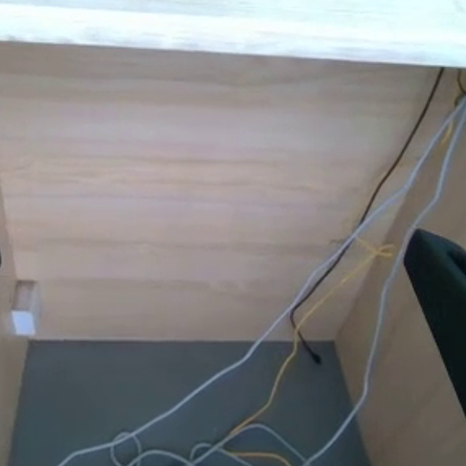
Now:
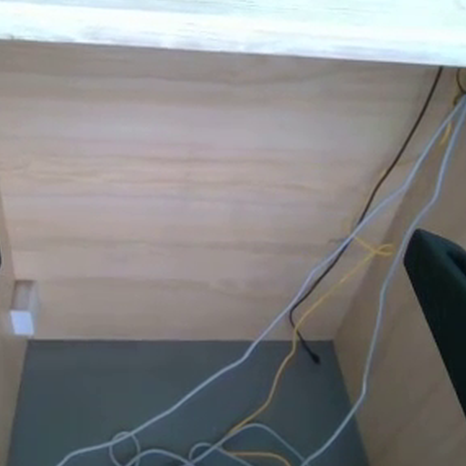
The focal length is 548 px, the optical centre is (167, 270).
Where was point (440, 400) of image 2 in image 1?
[441, 401]
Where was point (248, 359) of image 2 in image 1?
[249, 359]
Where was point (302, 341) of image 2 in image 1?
[303, 342]
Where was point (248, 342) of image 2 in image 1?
[249, 343]
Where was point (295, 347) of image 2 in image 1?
[296, 348]
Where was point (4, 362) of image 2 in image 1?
[5, 362]
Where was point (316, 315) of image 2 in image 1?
[317, 315]
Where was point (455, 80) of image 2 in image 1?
[456, 81]
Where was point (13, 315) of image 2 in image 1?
[15, 315]
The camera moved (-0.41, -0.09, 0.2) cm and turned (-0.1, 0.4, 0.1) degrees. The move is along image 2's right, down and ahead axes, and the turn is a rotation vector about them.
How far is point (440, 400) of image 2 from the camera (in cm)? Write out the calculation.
Match in image 1: (441, 401)
Lens distortion: small
With the camera's turn undone = (441, 401) rotated by (0.1, -0.4, -0.1) degrees = (436, 399)
Parallax in x = 436 - 440 = -4 px, too small to triangulate
Depth by eye ~ 88.6 cm
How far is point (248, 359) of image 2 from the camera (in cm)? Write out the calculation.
Match in image 1: (249, 359)
Lens distortion: small
With the camera's turn undone = (249, 359) rotated by (0.1, -0.4, -0.1) degrees = (245, 358)
Parallax in x = 245 - 248 = -3 px, too small to triangulate
Depth by eye ~ 123.3 cm
